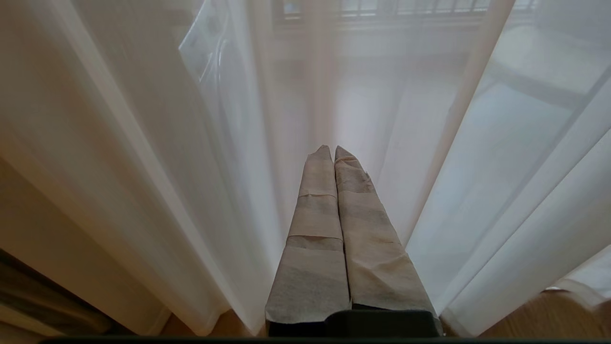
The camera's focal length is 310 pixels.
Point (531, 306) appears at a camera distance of 106.4 cm.
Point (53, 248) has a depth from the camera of 63.9 cm.
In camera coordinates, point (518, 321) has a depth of 104.7 cm.
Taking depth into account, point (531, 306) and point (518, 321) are 7.7 cm apart.
